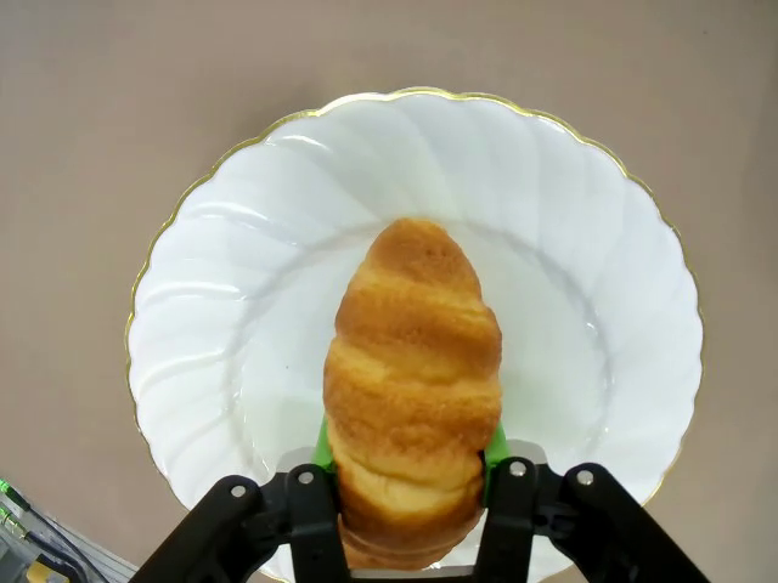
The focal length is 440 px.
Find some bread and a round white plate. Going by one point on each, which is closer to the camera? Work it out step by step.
Bread: pixel (411, 385), depth ≈ 10.7 cm
Round white plate: pixel (571, 248), depth ≈ 13.1 cm
Comparison: 10.7 < 13.1
Closer to the camera: bread
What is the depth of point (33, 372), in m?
0.17
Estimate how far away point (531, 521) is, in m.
0.08
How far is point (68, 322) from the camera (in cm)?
15.7
